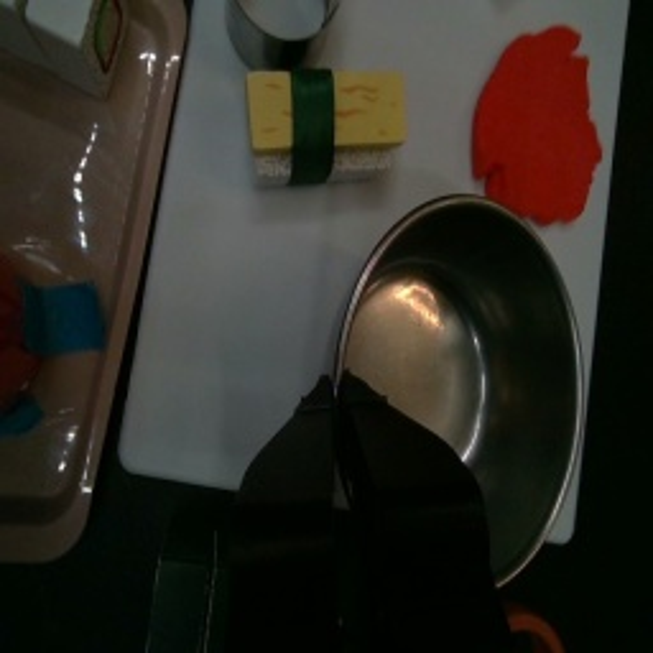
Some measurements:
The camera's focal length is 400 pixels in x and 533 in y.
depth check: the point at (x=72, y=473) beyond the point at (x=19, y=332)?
Yes.
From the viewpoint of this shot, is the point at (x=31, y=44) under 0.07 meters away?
No.
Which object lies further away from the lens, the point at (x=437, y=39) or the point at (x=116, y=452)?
point at (x=437, y=39)
